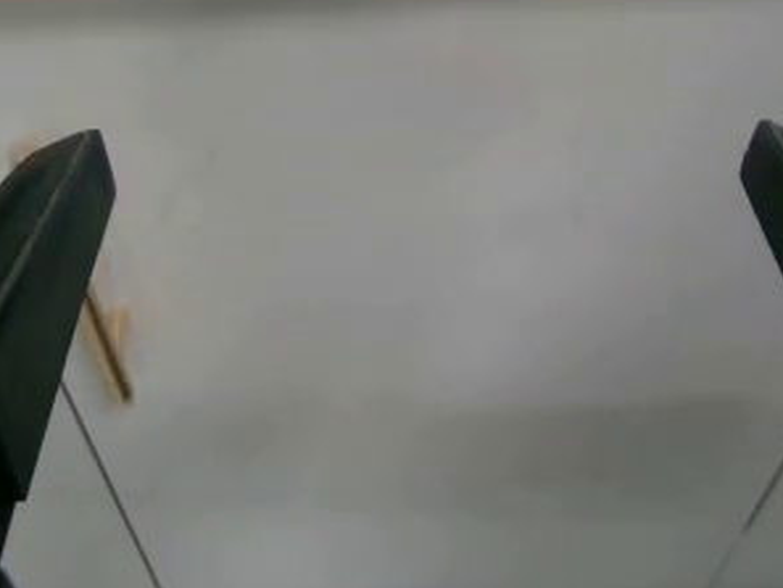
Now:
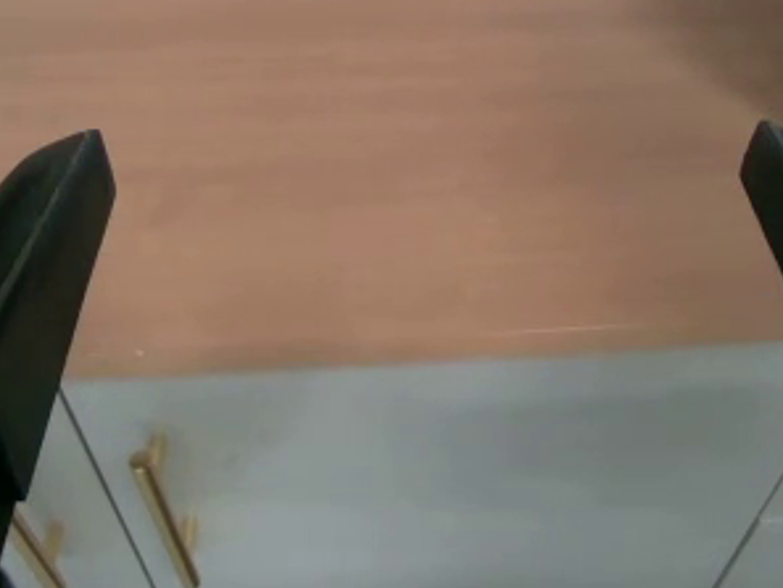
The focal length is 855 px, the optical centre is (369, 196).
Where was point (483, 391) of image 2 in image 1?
[526, 23]
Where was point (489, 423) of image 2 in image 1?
[530, 100]
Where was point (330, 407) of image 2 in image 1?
[302, 55]
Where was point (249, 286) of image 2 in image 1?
out of view
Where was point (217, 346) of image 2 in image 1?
out of view
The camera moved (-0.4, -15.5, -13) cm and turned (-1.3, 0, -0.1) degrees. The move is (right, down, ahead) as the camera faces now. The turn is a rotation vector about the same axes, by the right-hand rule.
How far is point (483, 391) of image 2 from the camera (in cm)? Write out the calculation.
In image 1: (526, 23)
Lens distortion: small
Corrected for the turn = (526, 23) rotated by (1.3, 0, 0.1) degrees = (527, 3)
Disparity in y = 3 - 391 = -388 px
Pixels from centre = 3 - 196 = -193 px
Depth = (focal length * move down - pixels from centre * move ahead) / disparity = (855 * (-15.5) - (-193) * (-13)) / (-388) = (-13252.5 - 2509) / (-388) = -15761.5 / (-388) = 40.6 cm
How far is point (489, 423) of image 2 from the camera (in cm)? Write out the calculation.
In image 1: (530, 100)
Lens distortion: small
Corrected for the turn = (530, 100) rotated by (1.3, 0, 0.1) degrees = (531, 81)
Disparity in y = 81 - 423 = -342 px
Pixels from centre = 81 - 196 = -115 px
Depth = (focal length * move down - pixels from centre * move ahead) / disparity = (855 * (-15.5) - (-115) * (-13)) / (-342) = (-13252.5 - 1495) / (-342) = -14747.5 / (-342) = 43.1 cm
